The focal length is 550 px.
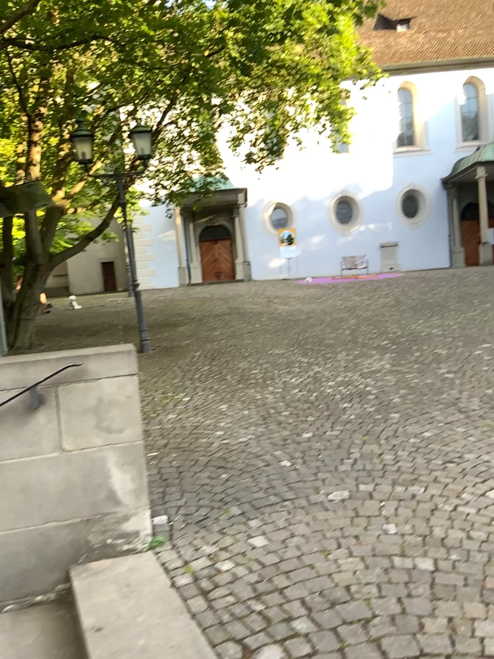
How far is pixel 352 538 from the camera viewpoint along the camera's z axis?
7.89 feet

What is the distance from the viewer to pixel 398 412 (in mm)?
4277

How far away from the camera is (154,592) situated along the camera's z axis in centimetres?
211

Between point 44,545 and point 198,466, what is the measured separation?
1.23 metres

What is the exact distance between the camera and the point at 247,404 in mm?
4902

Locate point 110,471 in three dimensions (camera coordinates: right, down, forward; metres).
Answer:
(-0.61, 0.67, 2.49)

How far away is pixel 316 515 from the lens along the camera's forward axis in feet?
8.73

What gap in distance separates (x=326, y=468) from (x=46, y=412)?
65.3 inches

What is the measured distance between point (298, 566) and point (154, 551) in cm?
66

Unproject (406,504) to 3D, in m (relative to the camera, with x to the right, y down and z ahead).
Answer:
(0.78, 0.89, 2.68)

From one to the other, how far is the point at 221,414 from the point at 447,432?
6.04 ft

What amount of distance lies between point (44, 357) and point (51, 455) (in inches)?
17.2

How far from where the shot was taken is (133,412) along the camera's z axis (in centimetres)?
254

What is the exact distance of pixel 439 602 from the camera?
190cm

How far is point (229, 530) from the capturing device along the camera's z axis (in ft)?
8.46

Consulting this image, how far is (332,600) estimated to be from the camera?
197 cm

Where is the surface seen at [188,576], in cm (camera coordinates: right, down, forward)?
(-23, 102, 220)

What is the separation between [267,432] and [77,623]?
214 cm
